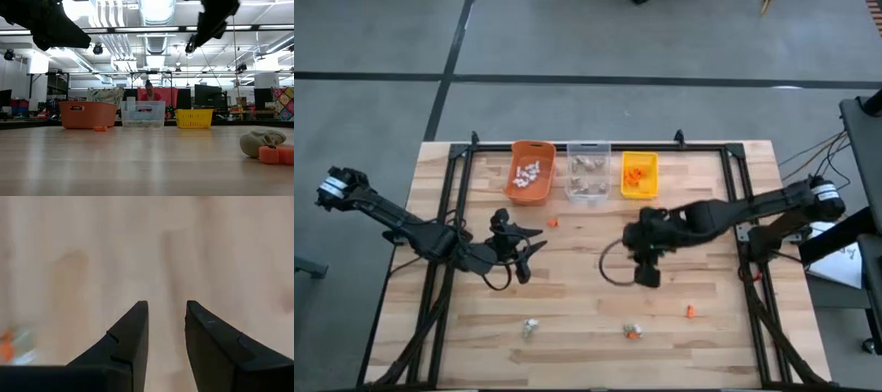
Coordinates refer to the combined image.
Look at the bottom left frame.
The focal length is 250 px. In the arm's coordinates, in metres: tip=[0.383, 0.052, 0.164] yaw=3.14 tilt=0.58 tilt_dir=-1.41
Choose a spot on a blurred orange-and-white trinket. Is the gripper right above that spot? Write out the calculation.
Blurred orange-and-white trinket: at (12, 345)
Going straight down, the gripper lands at: (173, 322)
Offset right in the picture ≈ -0.172 m
Offset up in the picture ≈ -0.024 m
Picture right, in the arm's axes = (cos(yaw), sin(yaw)) = (cos(3.14), sin(3.14)) = (-1.000, 0.002)
Picture up, in the arm's axes = (-sin(yaw), cos(yaw)) = (-0.002, -1.000)
Move = offset right × picture right + offset up × picture up = -0.172 × (-1.000, 0.002) + (-0.024) × (-0.002, -1.000) = (0.172, 0.024) m
Goal = tip + move = (0.383, 0.052) + (0.172, 0.024) = (0.555, 0.076) m
Length of the move = √(0.172² + 0.024²) = 0.174 m
Lined up (within 0.02 m)? 0.174 ≥ 0.02, so no
